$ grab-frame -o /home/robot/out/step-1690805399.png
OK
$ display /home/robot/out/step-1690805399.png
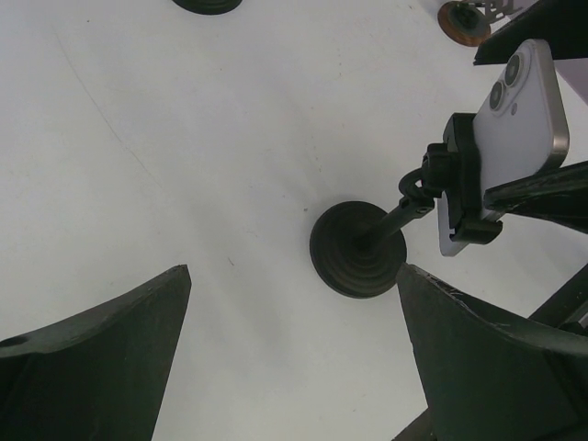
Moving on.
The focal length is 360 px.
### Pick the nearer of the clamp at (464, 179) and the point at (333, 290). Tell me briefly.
Looks like the clamp at (464, 179).

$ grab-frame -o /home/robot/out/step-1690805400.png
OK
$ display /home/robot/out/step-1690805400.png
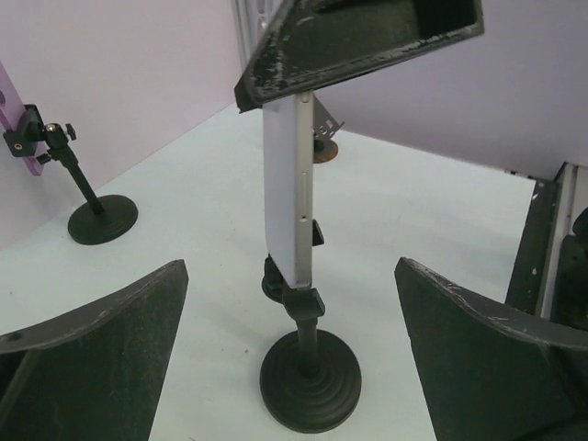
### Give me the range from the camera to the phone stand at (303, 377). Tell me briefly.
Around 39.9 cm.

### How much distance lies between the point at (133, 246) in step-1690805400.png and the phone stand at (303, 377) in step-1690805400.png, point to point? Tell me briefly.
I get 35.9 cm.

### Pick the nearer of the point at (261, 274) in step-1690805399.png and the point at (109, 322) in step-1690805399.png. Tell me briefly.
The point at (109, 322) in step-1690805399.png sits closer.

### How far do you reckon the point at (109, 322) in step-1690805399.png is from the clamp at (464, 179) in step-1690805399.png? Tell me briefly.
Just about 20.4 cm.

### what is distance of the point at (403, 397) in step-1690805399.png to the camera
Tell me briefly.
I'd say 37.3 cm.

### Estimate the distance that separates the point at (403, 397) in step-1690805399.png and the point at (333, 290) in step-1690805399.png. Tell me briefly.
Roughly 13.2 cm.

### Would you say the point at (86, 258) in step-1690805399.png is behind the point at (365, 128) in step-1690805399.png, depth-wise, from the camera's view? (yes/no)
No

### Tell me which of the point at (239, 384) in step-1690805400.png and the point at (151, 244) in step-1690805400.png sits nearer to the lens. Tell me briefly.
That's the point at (239, 384) in step-1690805400.png.

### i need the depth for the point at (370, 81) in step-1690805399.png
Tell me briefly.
Estimated at 51.0 cm.

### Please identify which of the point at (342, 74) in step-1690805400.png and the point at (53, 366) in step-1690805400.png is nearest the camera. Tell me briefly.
Pretty sure it's the point at (53, 366) in step-1690805400.png.

